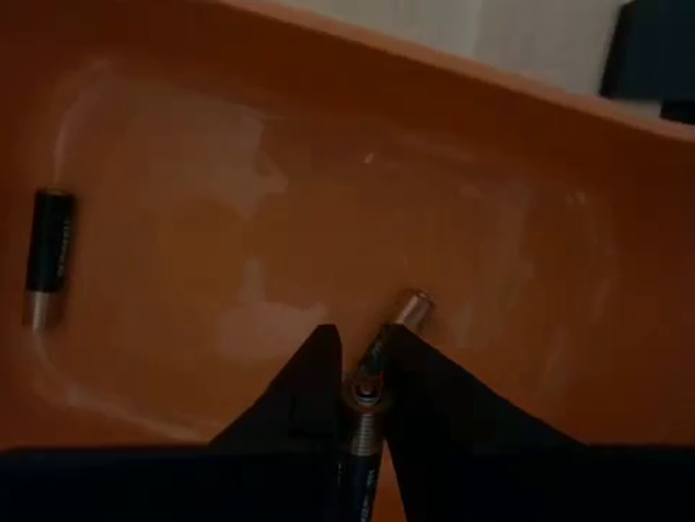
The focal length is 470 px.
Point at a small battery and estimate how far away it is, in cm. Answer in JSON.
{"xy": [55, 203], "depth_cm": 13.7}
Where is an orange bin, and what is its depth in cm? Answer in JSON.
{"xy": [309, 167], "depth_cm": 14.2}
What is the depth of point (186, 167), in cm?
14.2
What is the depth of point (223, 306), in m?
0.15
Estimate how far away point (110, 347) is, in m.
0.15
